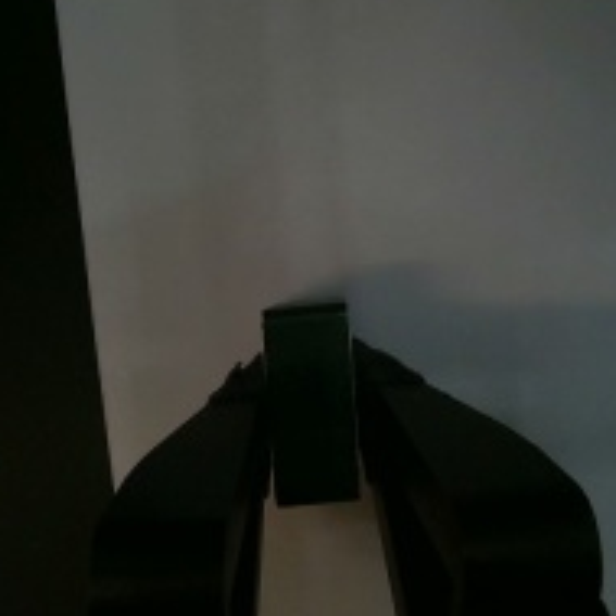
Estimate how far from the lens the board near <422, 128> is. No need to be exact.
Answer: As far as I can tell, the board near <422, 128> is 15 centimetres from the camera.
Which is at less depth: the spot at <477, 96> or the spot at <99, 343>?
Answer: The nearer to the camera, of the spot at <477, 96> and the spot at <99, 343>, is the spot at <477, 96>.
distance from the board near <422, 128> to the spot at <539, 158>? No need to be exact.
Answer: The real-world distance between the board near <422, 128> and the spot at <539, 158> is approximately 3 centimetres.
